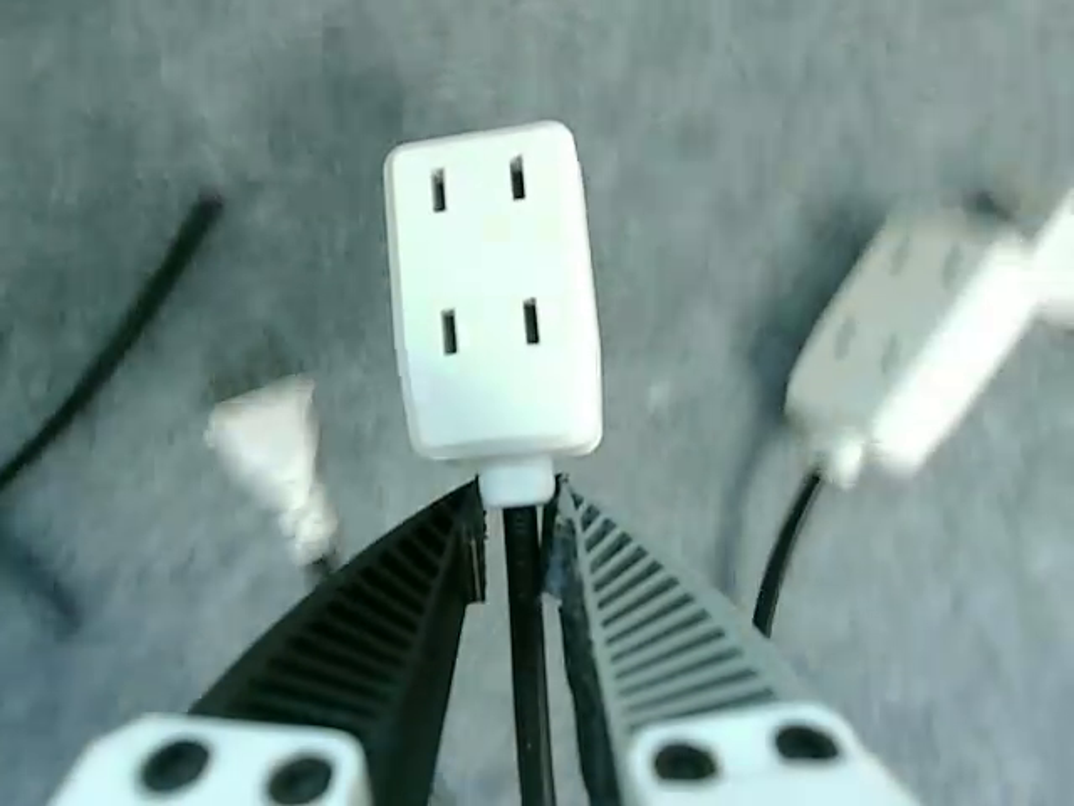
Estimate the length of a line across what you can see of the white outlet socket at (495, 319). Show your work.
True size ≈ 5.8 cm
Endpoints: (475, 133), (515, 506)
Size in pixels = √((515 - 475)² + (506 - 133)²) = 375 px
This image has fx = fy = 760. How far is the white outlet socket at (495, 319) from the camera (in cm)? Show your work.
Distance from the camera = focal length × true size / size in pixels = 760 × 5.8 / 375 = 11.8 cm
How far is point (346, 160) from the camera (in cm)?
18.1
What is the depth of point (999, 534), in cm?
16.1
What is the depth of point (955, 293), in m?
0.156
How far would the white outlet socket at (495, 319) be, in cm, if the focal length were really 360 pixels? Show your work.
Distance from the camera = focal length × true size / size in pixels = 360 × 5.8 / 375 = 5.6 cm
